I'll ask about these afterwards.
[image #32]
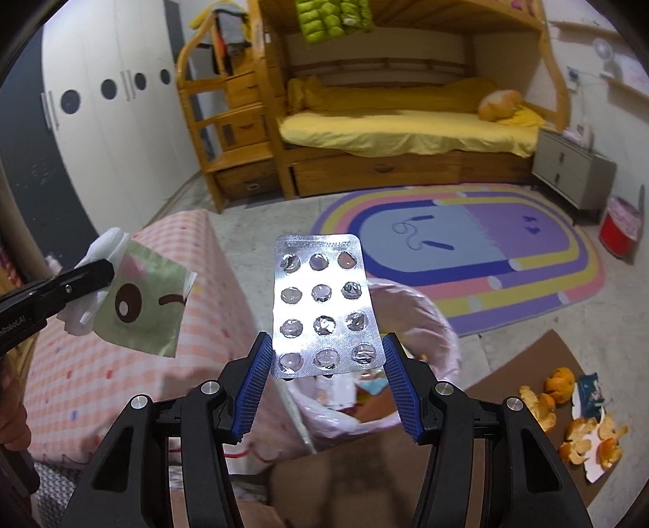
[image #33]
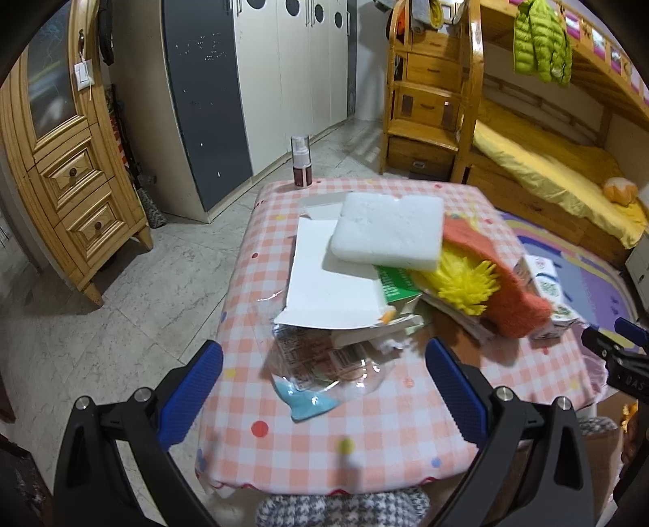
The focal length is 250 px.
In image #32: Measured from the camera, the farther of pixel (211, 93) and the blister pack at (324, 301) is pixel (211, 93).
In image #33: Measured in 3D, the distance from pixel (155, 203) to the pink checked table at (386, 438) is 145.8 cm.
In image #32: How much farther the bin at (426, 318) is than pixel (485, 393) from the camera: 14.8 cm.
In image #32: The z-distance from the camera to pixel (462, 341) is 59.2 cm.
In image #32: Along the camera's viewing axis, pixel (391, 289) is 42.9 cm out.
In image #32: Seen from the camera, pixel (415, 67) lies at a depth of 187.8 cm.
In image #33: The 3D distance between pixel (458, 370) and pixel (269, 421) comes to 16.3 cm.
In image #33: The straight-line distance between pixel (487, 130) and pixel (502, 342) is 142.9 cm.
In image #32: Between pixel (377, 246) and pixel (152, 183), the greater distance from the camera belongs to pixel (152, 183).
